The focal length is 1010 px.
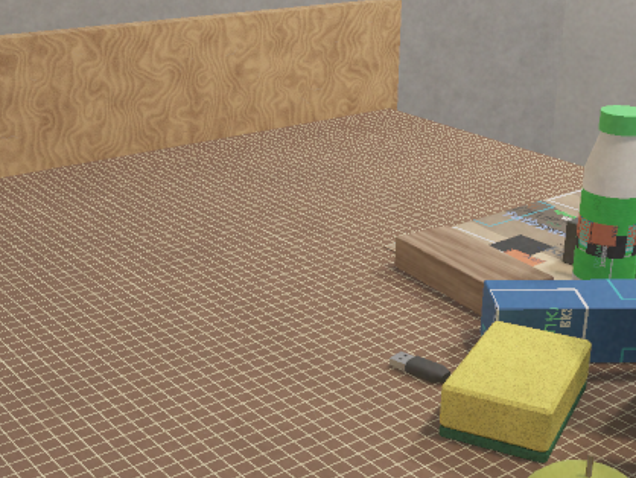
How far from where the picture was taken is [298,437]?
530mm

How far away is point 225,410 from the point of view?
556mm

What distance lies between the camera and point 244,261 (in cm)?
75.8

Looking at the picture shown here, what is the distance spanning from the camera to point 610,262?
673mm

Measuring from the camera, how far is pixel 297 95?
3.682 ft

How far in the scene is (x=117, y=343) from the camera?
630mm

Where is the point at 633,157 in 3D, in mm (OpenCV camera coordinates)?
(204, -53, 652)

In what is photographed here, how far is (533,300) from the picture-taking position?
1.981ft

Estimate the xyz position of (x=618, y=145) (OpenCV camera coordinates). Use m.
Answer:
(0.194, -0.060, 0.652)

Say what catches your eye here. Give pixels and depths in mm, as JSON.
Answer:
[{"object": "block", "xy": [458, 264], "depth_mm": 691}, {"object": "USB stick", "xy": [420, 367], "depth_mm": 588}, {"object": "sponge", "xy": [515, 390], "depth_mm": 516}]

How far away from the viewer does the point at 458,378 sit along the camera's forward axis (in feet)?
1.731
